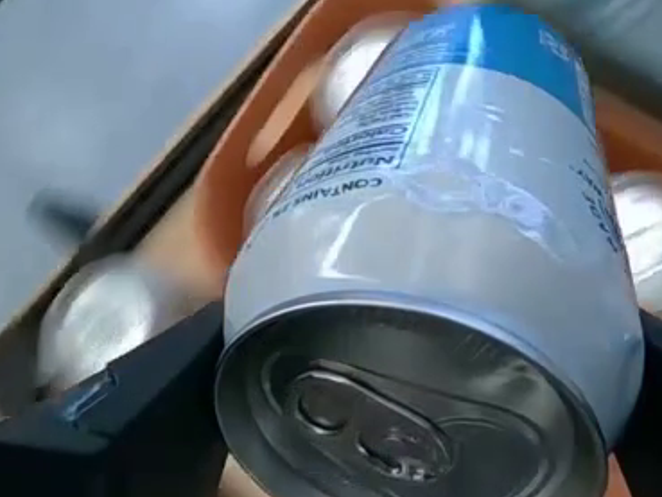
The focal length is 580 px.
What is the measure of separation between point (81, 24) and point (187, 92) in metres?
0.373

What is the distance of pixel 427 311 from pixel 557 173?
38 mm

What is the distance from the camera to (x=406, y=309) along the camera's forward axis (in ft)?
0.217

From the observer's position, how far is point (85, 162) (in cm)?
142.1

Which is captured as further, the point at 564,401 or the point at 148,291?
the point at 148,291

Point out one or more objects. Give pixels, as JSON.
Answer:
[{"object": "blue band", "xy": [496, 43]}]

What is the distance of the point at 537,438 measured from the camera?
74mm

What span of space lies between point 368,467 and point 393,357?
23 millimetres

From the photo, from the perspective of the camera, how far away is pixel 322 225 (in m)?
0.076

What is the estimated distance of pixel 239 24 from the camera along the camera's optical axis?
140.7cm

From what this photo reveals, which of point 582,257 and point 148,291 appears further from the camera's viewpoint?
point 148,291

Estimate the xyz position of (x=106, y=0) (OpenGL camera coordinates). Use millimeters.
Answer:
(-582, 644, -1492)

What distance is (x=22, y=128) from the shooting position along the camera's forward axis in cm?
147.1

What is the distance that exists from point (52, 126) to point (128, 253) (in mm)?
1225

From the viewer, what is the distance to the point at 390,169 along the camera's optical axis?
8.3 cm

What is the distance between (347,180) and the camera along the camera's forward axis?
8.3cm

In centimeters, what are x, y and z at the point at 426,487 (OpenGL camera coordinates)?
(1.4, -3.4, -8.4)
